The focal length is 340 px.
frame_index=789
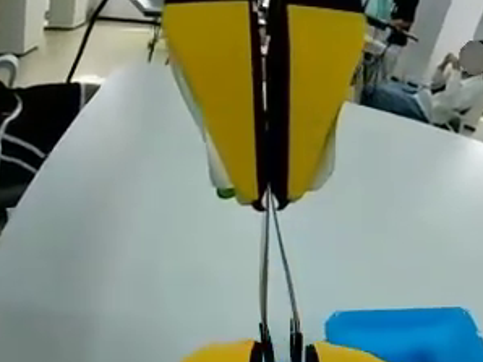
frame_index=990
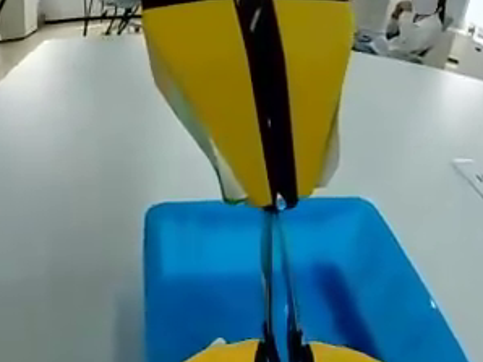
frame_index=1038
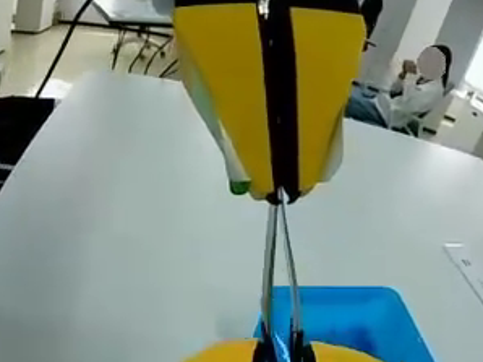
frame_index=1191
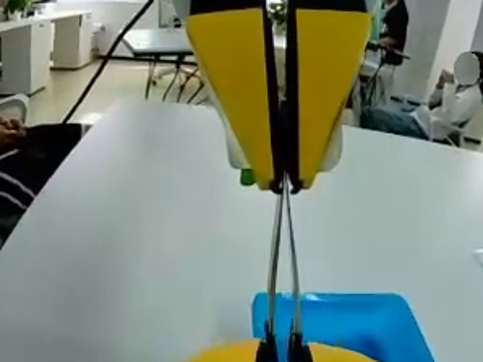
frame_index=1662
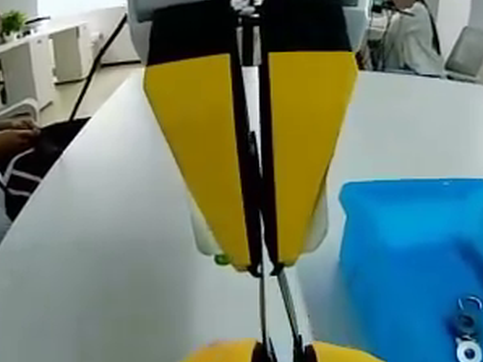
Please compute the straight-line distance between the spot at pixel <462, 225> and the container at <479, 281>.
0.044 m
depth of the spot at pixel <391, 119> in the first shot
0.687 m
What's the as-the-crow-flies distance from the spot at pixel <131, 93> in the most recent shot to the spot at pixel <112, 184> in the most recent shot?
0.297 m
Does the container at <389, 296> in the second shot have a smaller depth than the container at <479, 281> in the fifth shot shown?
yes
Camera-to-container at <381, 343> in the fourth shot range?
0.240 m
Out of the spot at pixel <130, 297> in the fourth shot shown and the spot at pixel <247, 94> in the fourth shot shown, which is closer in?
the spot at pixel <247, 94> in the fourth shot shown
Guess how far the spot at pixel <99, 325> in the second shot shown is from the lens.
0.158 m
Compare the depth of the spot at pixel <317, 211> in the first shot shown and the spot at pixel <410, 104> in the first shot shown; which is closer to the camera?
the spot at pixel <317, 211> in the first shot shown
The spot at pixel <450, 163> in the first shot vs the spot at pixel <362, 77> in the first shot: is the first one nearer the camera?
yes
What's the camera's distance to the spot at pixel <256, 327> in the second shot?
0.168 m
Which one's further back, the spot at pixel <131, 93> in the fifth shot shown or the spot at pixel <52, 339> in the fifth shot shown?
the spot at pixel <131, 93> in the fifth shot shown
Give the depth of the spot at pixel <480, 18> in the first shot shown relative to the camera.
2.837 m
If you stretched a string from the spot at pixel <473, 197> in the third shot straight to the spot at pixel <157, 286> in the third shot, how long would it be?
0.687 m
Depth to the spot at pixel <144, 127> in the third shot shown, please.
0.487 m
